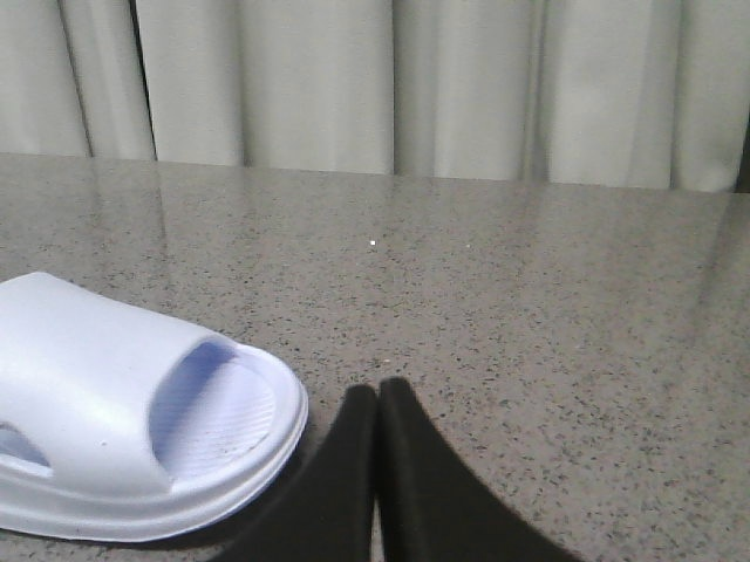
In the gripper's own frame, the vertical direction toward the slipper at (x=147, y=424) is down.
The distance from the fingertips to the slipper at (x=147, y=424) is 10 centimetres.
